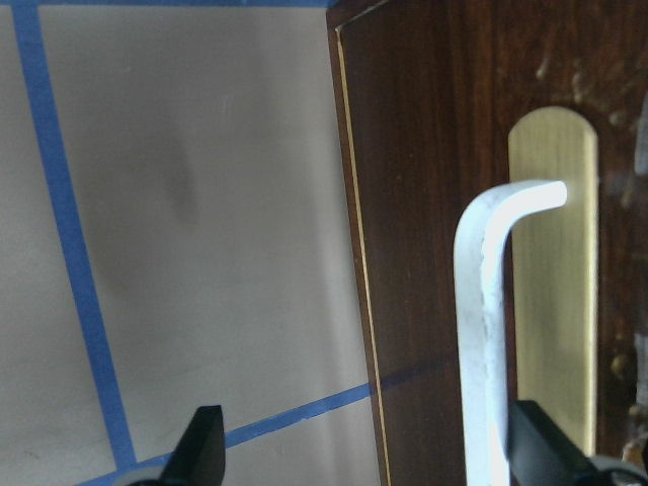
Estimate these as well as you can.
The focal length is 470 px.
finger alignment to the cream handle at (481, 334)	Right: 0.032 metres; up: 0.035 metres
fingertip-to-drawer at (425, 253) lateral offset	Right: 0.033 metres
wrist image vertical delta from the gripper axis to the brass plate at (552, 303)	Up: 0.041 metres
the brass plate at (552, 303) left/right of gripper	Right
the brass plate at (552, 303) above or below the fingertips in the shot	Above
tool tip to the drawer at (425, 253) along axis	0.062 metres
